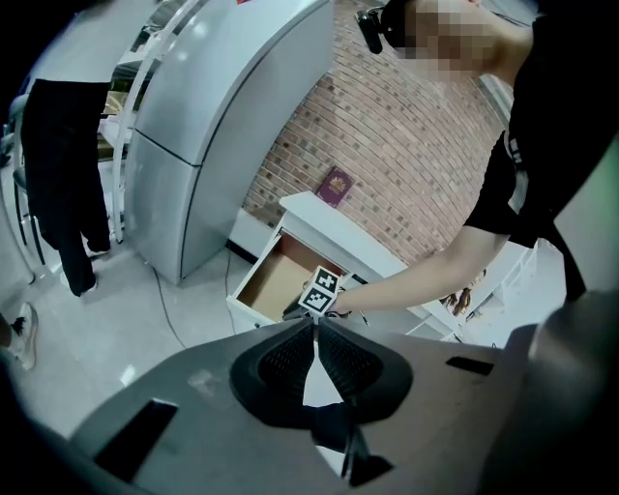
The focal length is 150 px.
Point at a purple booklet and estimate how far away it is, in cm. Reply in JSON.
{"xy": [334, 185], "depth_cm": 83.8}
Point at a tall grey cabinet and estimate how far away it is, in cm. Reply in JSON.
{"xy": [214, 125], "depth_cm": 31.3}
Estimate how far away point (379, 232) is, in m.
0.979
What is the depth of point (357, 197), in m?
0.896
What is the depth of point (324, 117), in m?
0.703
